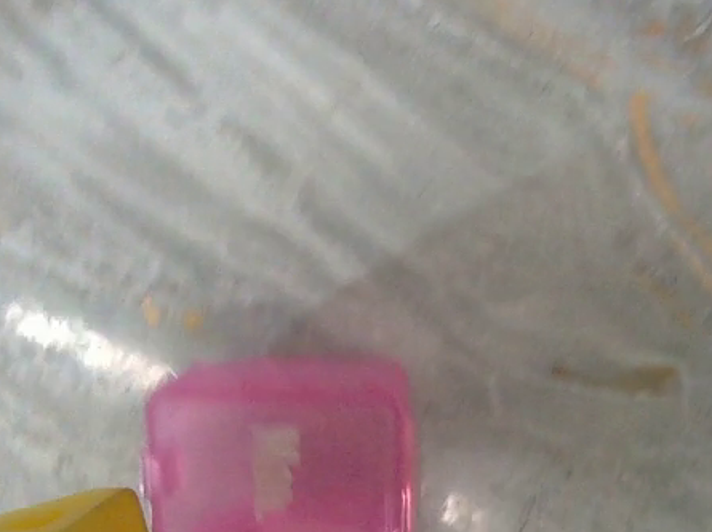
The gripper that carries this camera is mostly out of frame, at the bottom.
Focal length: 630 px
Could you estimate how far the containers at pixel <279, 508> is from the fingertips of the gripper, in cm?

2.8 cm from the fingertips.

